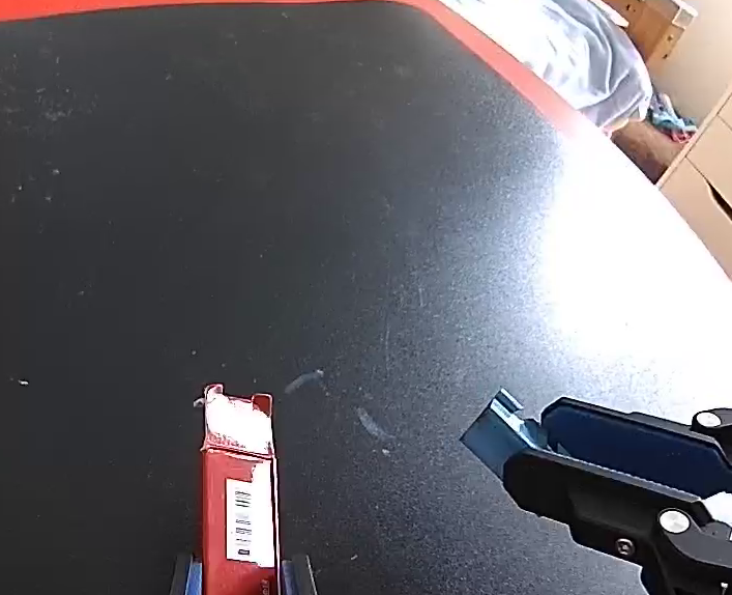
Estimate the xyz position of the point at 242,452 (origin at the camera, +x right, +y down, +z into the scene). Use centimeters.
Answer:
(-2.5, 3.1, 12.4)

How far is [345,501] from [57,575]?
0.083m

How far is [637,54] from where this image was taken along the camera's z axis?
33.18 inches

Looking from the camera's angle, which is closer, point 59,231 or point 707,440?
point 707,440

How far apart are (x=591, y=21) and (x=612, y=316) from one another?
72.7cm

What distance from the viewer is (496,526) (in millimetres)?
191

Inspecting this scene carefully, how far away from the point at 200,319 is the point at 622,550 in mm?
142

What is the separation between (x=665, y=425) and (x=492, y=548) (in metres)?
0.067

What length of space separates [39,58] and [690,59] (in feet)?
7.082

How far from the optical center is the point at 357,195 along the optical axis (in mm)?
273

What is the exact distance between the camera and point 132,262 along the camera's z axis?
0.675ft

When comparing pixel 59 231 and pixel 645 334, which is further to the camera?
pixel 645 334

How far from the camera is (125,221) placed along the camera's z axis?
21.7 centimetres

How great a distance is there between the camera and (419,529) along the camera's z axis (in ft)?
0.591

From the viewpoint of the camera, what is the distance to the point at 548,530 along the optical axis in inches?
7.78

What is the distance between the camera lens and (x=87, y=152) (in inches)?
9.25

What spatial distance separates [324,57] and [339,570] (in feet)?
0.936

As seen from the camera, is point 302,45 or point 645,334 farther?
point 302,45

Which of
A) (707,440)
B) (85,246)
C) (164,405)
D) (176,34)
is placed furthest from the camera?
(176,34)

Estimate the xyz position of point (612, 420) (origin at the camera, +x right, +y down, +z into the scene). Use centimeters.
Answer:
(6.8, 3.0, 16.3)

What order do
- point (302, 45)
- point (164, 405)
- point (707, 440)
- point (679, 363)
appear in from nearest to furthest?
point (707, 440), point (164, 405), point (679, 363), point (302, 45)

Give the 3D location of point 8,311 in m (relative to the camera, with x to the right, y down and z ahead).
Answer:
(-0.109, 0.001, 0.176)

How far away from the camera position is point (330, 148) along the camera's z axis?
290mm
